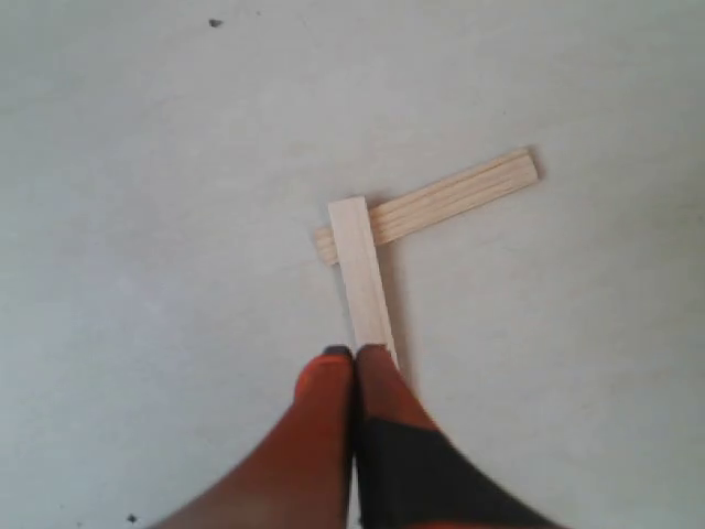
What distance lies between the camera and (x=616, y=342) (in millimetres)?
259

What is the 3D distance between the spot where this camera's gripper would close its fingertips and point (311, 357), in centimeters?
14.3

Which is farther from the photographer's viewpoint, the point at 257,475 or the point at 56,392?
the point at 56,392

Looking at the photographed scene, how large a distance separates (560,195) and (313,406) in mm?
211

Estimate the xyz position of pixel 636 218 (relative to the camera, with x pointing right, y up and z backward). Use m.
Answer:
(0.138, 0.010, -0.264)

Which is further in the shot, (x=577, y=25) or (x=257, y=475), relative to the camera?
(x=577, y=25)

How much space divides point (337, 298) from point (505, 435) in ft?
0.333

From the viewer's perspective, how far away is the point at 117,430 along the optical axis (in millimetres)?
258

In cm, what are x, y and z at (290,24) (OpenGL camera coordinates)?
(-3.0, 10.6, -26.8)

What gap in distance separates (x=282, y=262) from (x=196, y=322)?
0.050 m

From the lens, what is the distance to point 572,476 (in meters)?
0.255

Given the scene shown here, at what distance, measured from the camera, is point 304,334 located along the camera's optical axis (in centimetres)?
26.0

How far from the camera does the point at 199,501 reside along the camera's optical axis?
0.063 metres

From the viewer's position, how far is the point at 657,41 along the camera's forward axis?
0.270 metres

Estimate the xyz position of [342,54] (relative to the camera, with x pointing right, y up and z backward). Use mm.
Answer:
(-4, 91, -268)

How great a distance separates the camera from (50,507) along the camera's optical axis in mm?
256

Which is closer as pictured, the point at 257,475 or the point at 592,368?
the point at 257,475

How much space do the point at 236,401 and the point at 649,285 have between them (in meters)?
0.204

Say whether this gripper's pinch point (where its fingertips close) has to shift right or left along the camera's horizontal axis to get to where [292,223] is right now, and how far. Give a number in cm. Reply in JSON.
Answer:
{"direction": "left", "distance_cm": 3.0}

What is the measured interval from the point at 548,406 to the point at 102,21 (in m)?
0.283

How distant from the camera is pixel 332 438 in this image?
80 millimetres

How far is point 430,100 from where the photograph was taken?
266 mm

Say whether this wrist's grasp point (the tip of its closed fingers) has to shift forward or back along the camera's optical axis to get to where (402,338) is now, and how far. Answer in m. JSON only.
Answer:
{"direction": "forward", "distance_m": 0.137}

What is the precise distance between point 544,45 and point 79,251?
9.73 inches

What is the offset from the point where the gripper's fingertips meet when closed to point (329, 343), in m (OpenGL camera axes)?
(-0.012, -0.017, -0.140)
